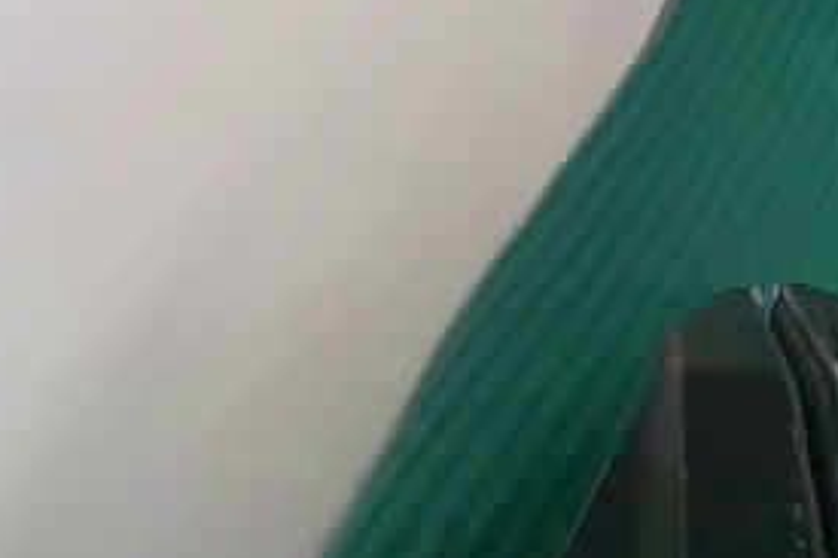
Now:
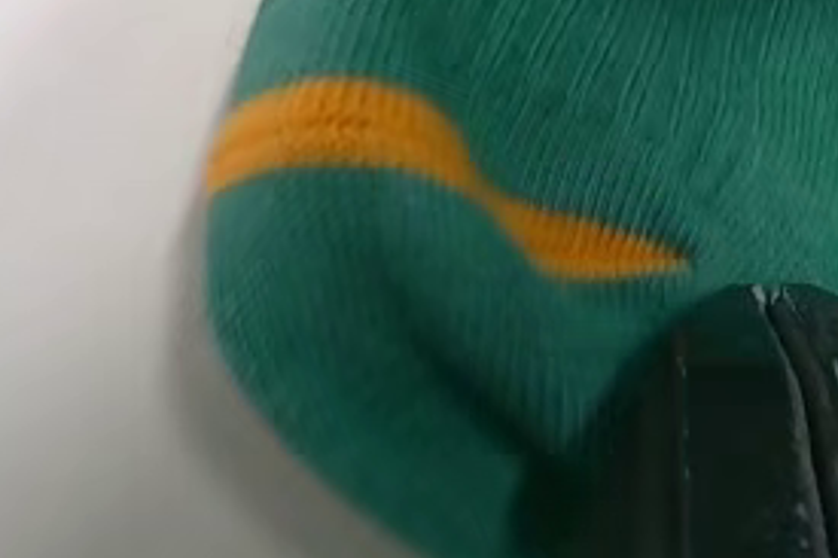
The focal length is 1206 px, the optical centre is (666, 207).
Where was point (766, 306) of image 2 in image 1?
on the gripper
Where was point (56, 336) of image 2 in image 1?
[228, 514]
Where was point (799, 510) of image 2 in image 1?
on the gripper
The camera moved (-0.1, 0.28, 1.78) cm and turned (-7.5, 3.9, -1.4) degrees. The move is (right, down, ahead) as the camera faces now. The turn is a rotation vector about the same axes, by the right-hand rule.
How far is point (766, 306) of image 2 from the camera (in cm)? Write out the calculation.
In image 1: it moves with the camera, so can't triangulate
Estimated depth ≈ 8.8 cm
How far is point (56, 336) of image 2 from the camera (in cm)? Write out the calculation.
In image 1: (228, 514)
Lens distortion: small
Without the rotation = (228, 514) rotated by (7.5, -3.9, 1.4) degrees = (139, 345)
Parallax in x = 139 - 56 = 83 px
Pixels from centre = 139 - 666 = -527 px
Depth = (focal length × move right - pixels from centre × move ahead) / parallax = (1206 × (-0.1) - (-527) × 1.78) / 83 = (-120.6 - (-938.06)) / 83 = 817.46 / 83 = 9.8 cm
